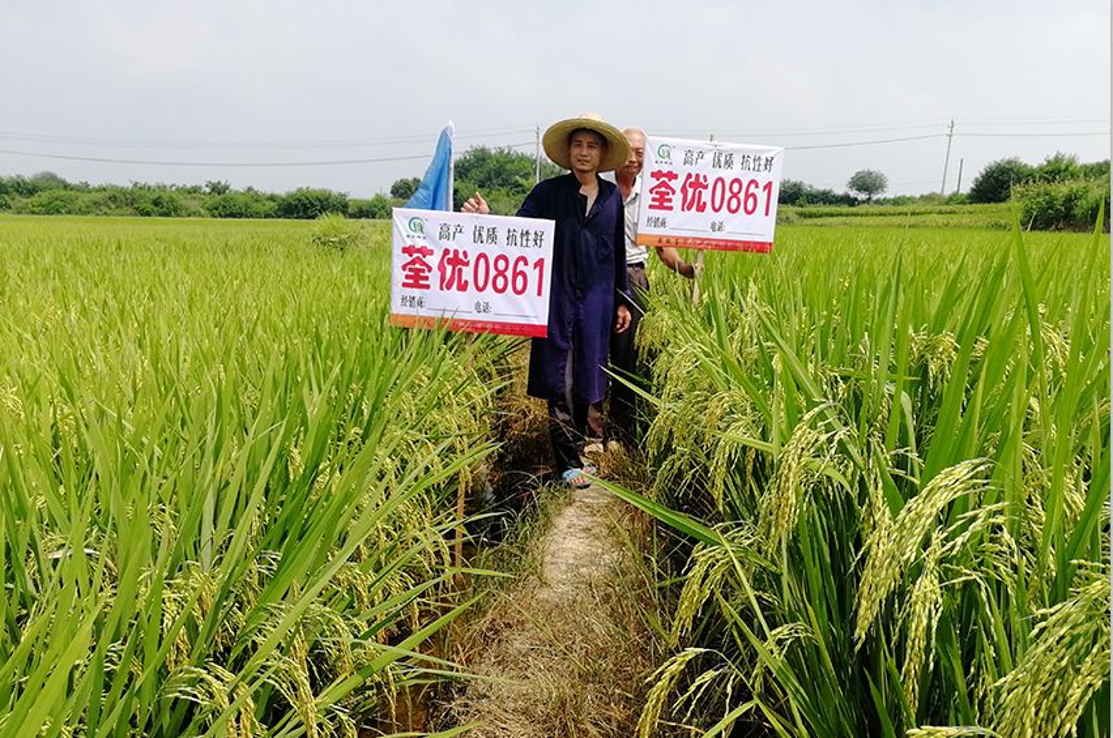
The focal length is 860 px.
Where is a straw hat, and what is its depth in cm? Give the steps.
Location: (589, 123)
Edges: (542, 137), (629, 145)
Apparent size = √((629 − 542)² + (145 − 137)²) = 87 px
Physical size ≈ 40.9 cm
Depth = focal length × physical size / apparent size = 860 × 40.9 / 87 = 404.3 cm
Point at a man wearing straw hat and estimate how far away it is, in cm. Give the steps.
Location: (579, 284)
Edges: (571, 485), (584, 114)
Apparent size = √((584 − 571)² + (485 − 114)²) = 371 px
Physical size ≈ 177.5 cm
Depth = focal length × physical size / apparent size = 860 × 177.5 / 371 = 411.5 cm
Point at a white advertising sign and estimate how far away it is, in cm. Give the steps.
Location: (470, 272)
Edges: (391, 261), (549, 282)
Apparent size = √((549 − 391)² + (282 − 261)²) = 159 px
Physical size ≈ 71.2 cm
Depth = focal length × physical size / apparent size = 860 × 71.2 / 159 = 385.1 cm
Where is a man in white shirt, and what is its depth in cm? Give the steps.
Location: (635, 285)
Edges: (625, 442), (643, 131)
Apparent size = √((643 − 625)² + (442 − 131)²) = 312 px
Physical size ≈ 171.2 cm
Depth = focal length × physical size / apparent size = 860 × 171.2 / 312 = 471.9 cm
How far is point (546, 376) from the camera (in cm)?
415.4
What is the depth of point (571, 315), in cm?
411.9
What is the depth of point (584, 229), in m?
4.047
